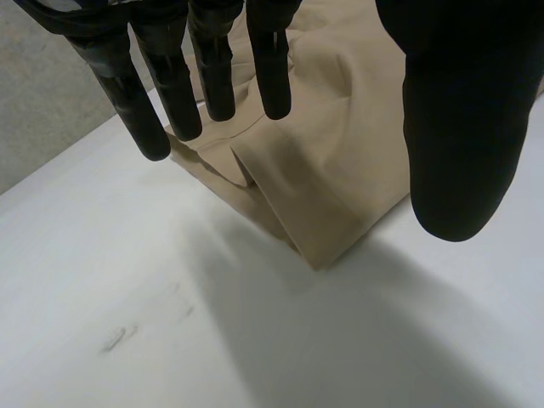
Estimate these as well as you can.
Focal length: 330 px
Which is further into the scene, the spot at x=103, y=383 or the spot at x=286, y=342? the spot at x=103, y=383
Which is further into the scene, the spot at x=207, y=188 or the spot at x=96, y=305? the spot at x=207, y=188
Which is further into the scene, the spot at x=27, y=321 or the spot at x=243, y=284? the spot at x=27, y=321
